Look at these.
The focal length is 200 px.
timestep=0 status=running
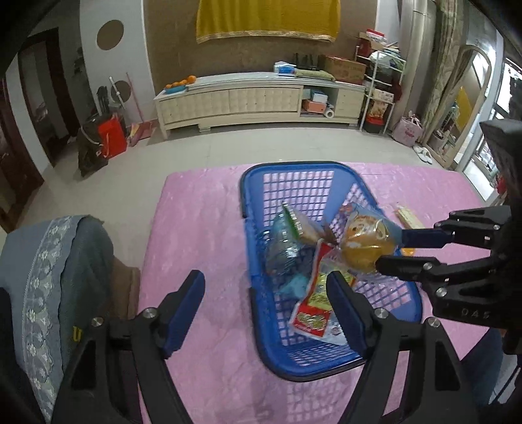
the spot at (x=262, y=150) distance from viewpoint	1260 mm.
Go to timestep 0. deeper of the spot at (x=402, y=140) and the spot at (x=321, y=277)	The spot at (x=402, y=140).
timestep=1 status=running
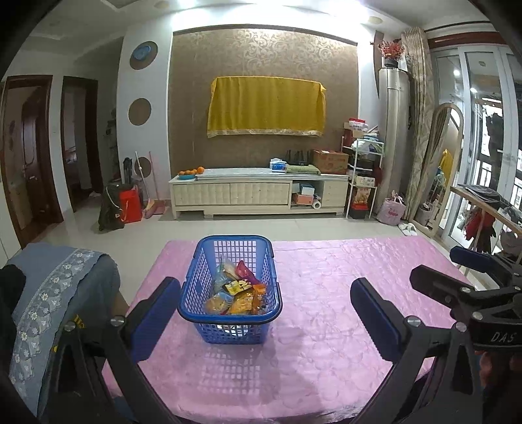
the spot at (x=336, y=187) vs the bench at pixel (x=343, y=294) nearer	The bench at pixel (x=343, y=294).
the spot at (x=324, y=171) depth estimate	1810 mm.
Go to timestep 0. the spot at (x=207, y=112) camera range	1308 mm.
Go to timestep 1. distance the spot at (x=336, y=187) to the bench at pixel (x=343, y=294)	1506 mm.
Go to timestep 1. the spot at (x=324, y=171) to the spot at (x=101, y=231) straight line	2275 mm.
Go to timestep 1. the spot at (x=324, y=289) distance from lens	499 mm.
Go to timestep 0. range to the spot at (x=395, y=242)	145 mm.
